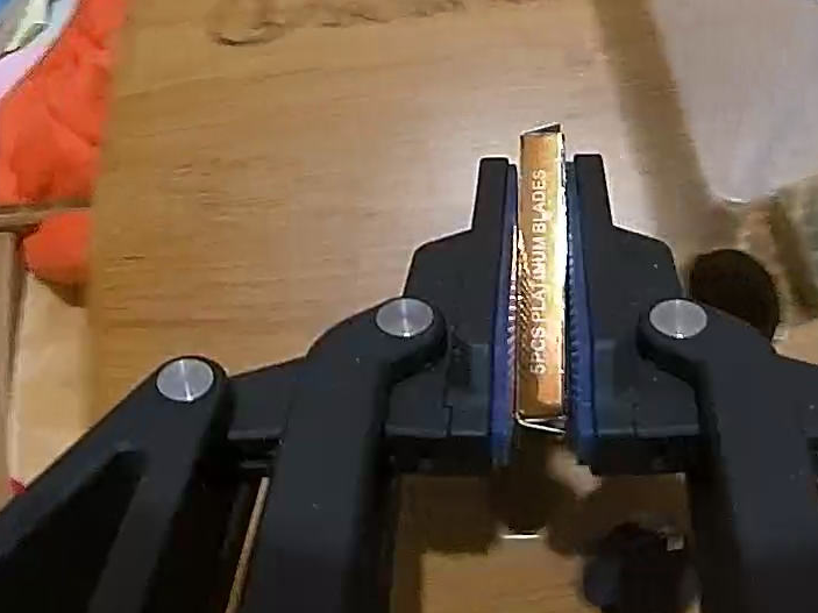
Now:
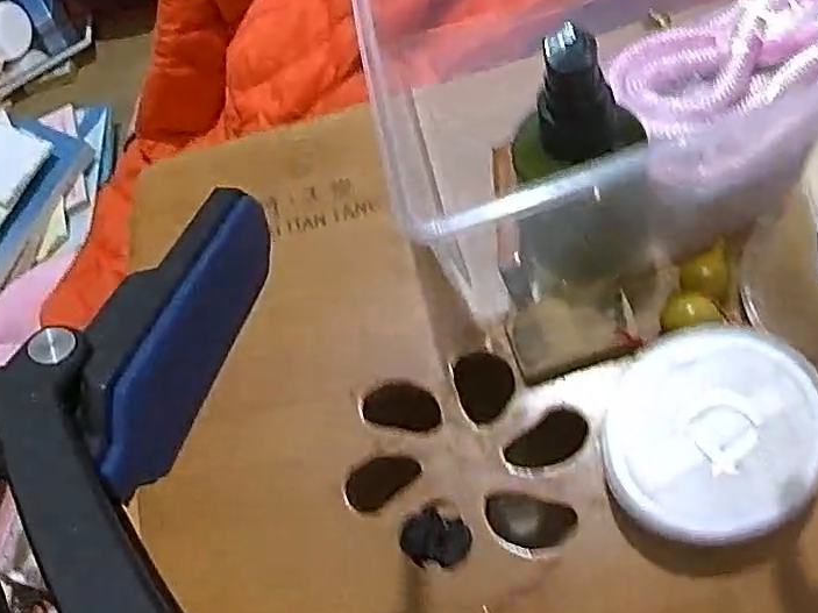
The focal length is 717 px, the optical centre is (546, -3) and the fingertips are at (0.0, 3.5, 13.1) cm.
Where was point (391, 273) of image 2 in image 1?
[584, 108]
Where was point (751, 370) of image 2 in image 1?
out of view
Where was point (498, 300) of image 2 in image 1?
[797, 164]
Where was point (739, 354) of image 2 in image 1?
out of view
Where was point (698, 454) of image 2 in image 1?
out of view
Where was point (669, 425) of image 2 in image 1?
out of view
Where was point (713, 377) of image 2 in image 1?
out of view
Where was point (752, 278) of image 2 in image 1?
out of view
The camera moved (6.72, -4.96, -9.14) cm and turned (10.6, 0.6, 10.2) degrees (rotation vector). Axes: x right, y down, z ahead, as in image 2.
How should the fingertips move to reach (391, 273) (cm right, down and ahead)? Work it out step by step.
In image 1: (584, 108)
Lens distortion: significant, but it mostly cancels in the depth
With the camera's turn undone = (584, 108) rotated by (-10.6, -0.6, -10.2) degrees = (610, 240)
Disparity in x = 610 − 391 = 219 px
Pixels from centre = 610 − 546 = 64 px
Depth = (focal length × move right − pixels from centre × move ahead) / disparity = (717 × 6.72 − 64 × (-9.14)) / 219 = (4818.24 − (-584.96)) / 219 = 5403.2 / 219 = 24.7 cm
Right of the camera ≈ -5.7 cm
Down from the camera ≈ 10.2 cm
Offset = (right, down, depth) − fingertips = (-5.7, 10.2, 24.7) − (0.0, 3.5, 13.1) = (-5.7, 6.7, 11.6) cm
If I closed now, would that point be between the fingertips? no
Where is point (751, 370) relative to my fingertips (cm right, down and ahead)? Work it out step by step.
In image 1: out of view, so can't triangulate
Depth ≈ 17.4 cm
Right of the camera ≈ 5.7 cm
Down from the camera ≈ 10.4 cm
Offset = (right, down, depth) − fingertips = (5.7, 10.4, 17.4) − (0.0, 3.5, 13.1) = (5.7, 6.9, 4.3) cm
If I closed now, would that point be between the fingertips? no
